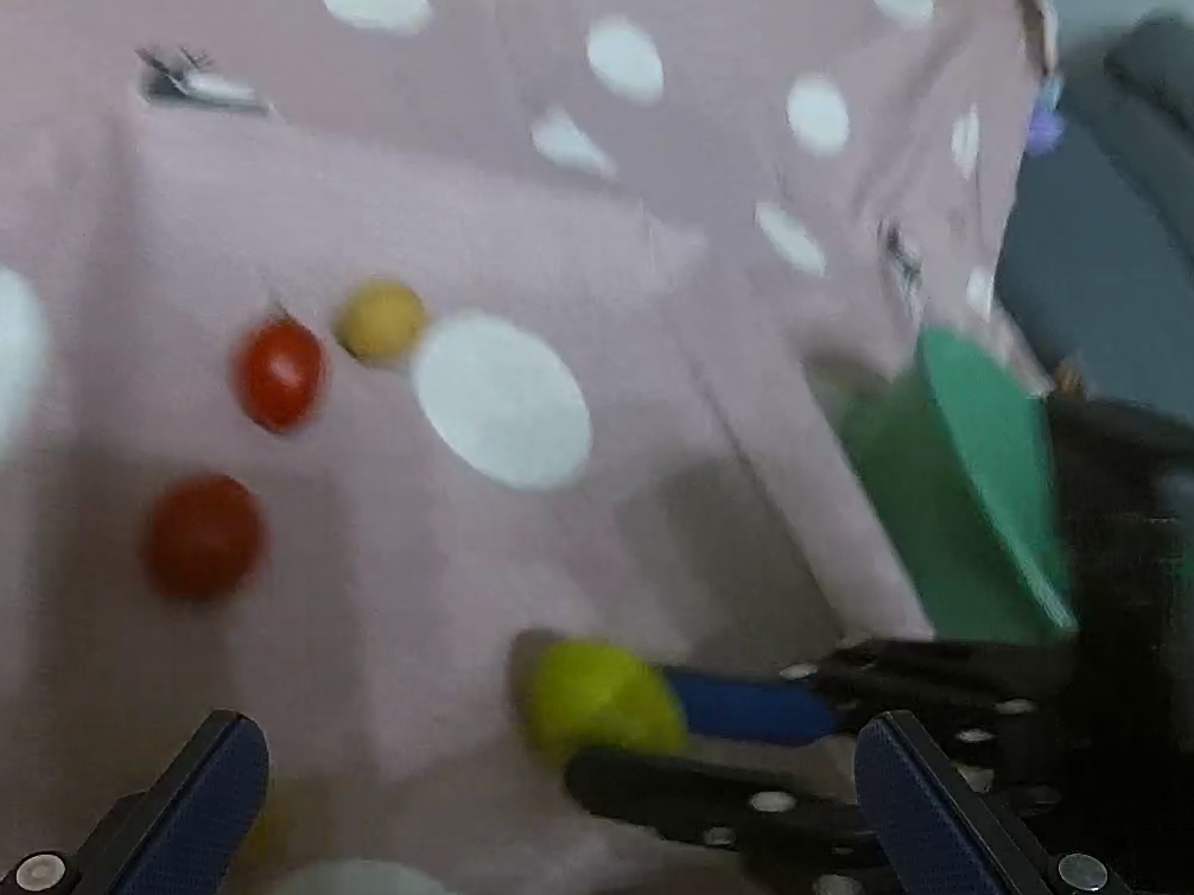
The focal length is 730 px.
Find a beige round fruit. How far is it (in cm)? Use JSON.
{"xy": [378, 321], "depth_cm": 21.7}
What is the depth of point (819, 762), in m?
0.212
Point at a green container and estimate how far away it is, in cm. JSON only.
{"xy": [963, 481], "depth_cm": 24.7}
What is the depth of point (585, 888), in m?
0.170
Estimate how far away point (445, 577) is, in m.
0.203
